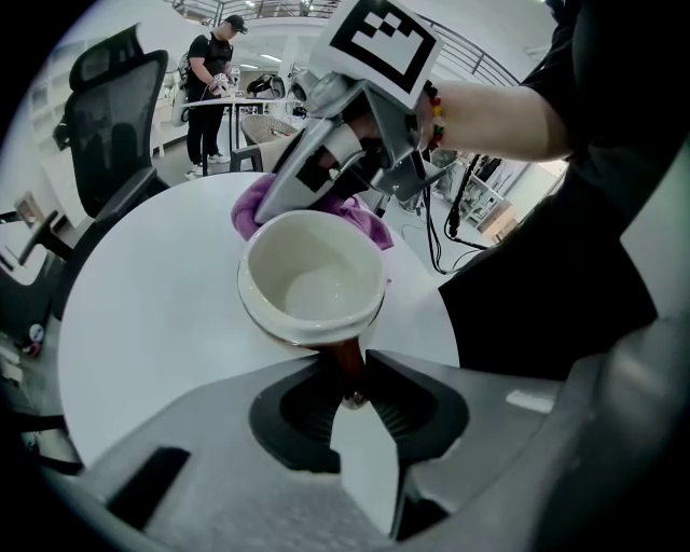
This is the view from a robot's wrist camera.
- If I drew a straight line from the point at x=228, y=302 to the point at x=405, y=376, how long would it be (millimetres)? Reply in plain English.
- Best guess: 157 mm.
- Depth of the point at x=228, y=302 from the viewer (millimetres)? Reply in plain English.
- It's 132 mm away.
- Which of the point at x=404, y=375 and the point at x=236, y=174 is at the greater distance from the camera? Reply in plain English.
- the point at x=236, y=174
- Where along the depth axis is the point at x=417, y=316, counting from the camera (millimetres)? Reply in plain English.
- 190 mm from the camera.
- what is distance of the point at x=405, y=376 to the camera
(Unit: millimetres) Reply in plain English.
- It's about 67 mm away.
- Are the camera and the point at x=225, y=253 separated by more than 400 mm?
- No.
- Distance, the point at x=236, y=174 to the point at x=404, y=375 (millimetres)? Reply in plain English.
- 363 mm
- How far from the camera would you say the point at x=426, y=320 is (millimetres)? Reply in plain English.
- The depth is 191 mm.
